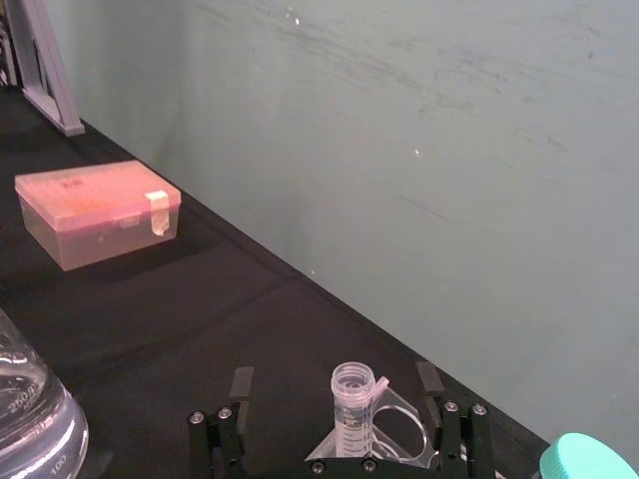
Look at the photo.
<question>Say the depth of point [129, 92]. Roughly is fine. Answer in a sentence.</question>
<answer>Point [129, 92] is at a depth of 1.11 m.</answer>
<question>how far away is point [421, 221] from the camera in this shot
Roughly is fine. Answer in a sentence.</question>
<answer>Looking through the camera, point [421, 221] is about 0.70 m away.</answer>
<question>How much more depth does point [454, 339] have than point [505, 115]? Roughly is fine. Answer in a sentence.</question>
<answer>How much farther point [454, 339] is than point [505, 115] from the camera: 0.17 m.</answer>
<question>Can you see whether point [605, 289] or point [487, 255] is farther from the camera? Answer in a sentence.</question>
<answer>Of the pair point [605, 289] and point [487, 255], the one farther out is point [487, 255].</answer>
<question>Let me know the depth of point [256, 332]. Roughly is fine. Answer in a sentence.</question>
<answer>The camera sees point [256, 332] at a depth of 0.33 m.</answer>
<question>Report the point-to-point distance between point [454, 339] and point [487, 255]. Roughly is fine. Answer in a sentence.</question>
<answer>The vector from point [454, 339] to point [487, 255] has a length of 0.19 m.</answer>
